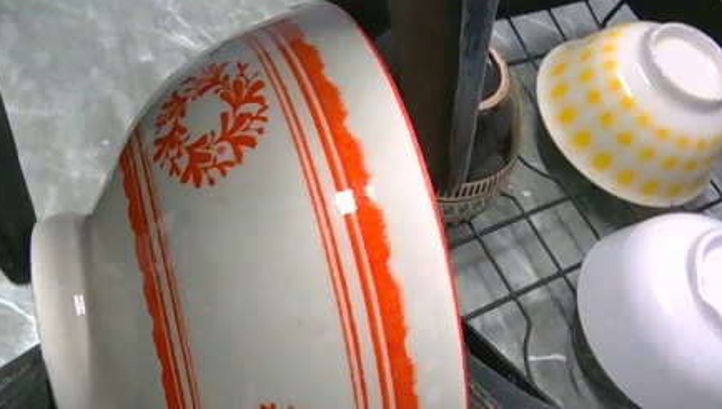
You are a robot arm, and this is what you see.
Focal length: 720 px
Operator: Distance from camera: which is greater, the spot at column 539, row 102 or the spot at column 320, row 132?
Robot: the spot at column 539, row 102
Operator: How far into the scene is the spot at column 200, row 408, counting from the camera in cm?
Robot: 10 centimeters
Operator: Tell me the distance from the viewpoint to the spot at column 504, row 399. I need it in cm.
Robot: 10 centimeters
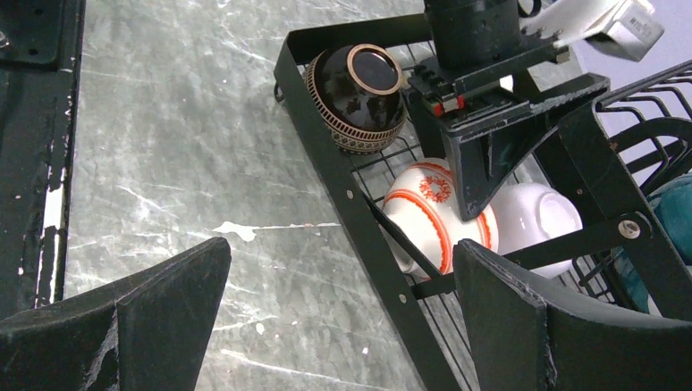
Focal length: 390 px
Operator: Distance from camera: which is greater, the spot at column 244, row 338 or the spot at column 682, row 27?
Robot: the spot at column 682, row 27
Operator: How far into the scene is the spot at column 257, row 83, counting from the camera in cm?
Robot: 40 centimeters
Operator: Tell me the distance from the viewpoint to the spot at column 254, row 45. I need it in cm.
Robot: 41 centimeters
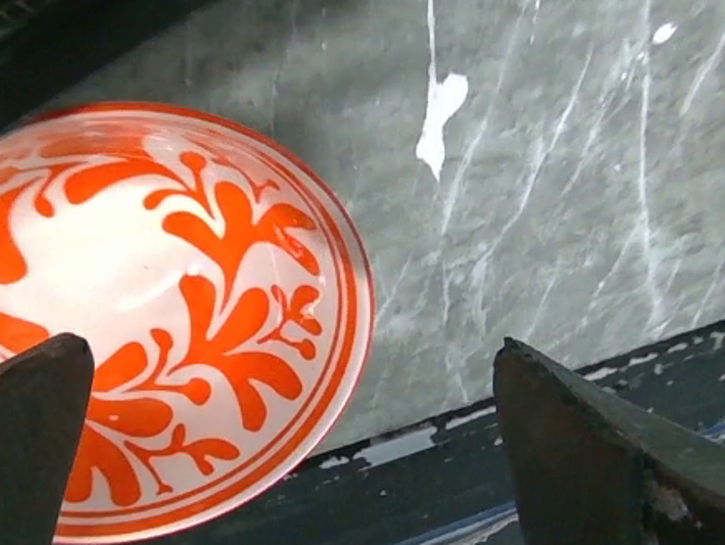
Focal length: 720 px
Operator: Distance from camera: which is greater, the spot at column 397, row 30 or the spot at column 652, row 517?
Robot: the spot at column 397, row 30
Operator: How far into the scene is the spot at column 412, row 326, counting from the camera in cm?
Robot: 26 centimeters
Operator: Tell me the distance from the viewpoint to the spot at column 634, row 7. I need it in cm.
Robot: 23 centimeters
